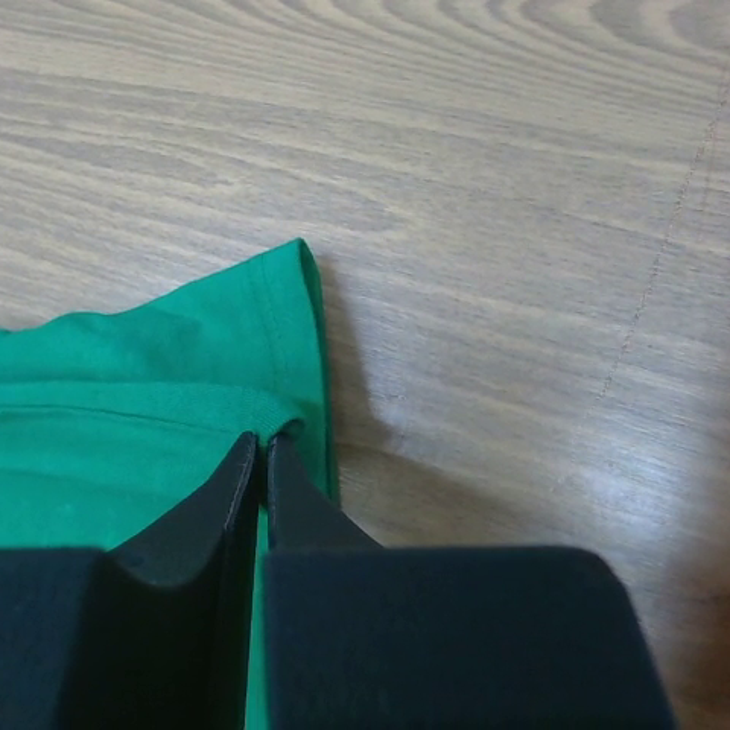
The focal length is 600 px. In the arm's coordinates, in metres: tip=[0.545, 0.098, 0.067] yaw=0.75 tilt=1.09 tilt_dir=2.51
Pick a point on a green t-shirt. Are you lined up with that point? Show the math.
Green t-shirt: pixel (61, 432)
Going straight down, the gripper lands at: (315, 452)
Gap right in the picture ≈ -0.094 m
Gap up in the picture ≈ 0.009 m
Picture right, in the arm's axes = (cos(yaw), sin(yaw)) = (cos(0.75), sin(0.75)) = (0.732, 0.682)
Picture up, in the arm's axes = (-sin(yaw), cos(yaw)) = (-0.682, 0.732)
Move = gap right * picture right + gap up * picture up = -0.094 * (0.732, 0.682) + 0.009 * (-0.682, 0.732) = (-0.075, -0.058) m
Goal = tip + move = (0.545, 0.098) + (-0.075, -0.058) = (0.470, 0.040) m
Length of the move = sqrt((-0.075)^2 + (-0.058)^2) = 0.095 m
Lined up (within 0.02 m)? 0.095 >= 0.02, so no
